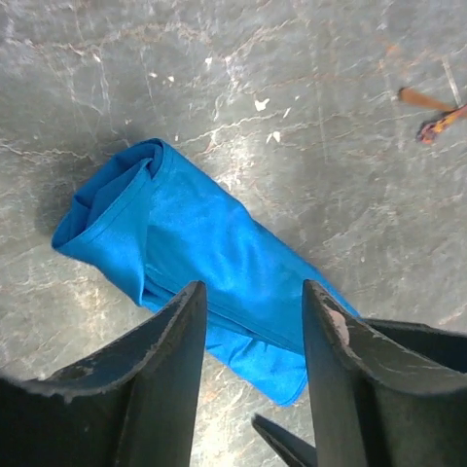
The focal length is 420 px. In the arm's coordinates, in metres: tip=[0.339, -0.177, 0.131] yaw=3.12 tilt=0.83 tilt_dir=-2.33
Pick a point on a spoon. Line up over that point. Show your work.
Spoon: at (461, 106)
Where the gripper would land: (152, 231)
Offset right in the image: about 0.341 m
Offset up in the image: about 0.058 m
Image right, in the arm's axes = (cos(yaw), sin(yaw)) = (cos(3.12), sin(3.12)) = (-1.000, 0.022)
Image up, in the arm's axes = (-sin(yaw), cos(yaw)) = (-0.022, -1.000)
Move = offset right * image right + offset up * image up = 0.341 * (-1.000, 0.022) + 0.058 * (-0.022, -1.000) = (-0.342, -0.050) m
Target = tip + move = (0.339, -0.177) + (-0.342, -0.050) = (-0.003, -0.227) m
Length of the move = sqrt((-0.342)^2 + (-0.050)^2) = 0.346 m
Lined up before moving (within 0.02 m)? 0.346 >= 0.02, so no
